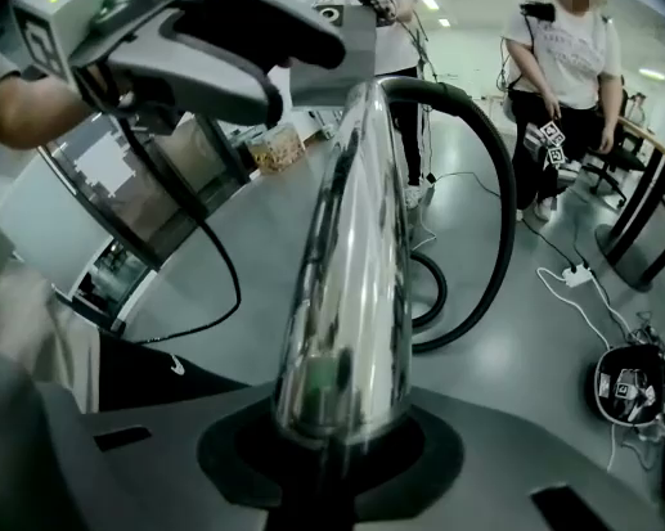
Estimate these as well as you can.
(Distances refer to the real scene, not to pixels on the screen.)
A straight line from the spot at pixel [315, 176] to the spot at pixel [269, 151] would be 0.78 metres long.
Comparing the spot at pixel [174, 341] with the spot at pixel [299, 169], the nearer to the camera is the spot at pixel [174, 341].
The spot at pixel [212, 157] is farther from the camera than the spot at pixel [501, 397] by 1.66 metres.
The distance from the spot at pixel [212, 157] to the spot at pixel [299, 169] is 1.15 metres.
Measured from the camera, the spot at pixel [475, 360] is 0.61 metres away.
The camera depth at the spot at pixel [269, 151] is 2.29 metres.
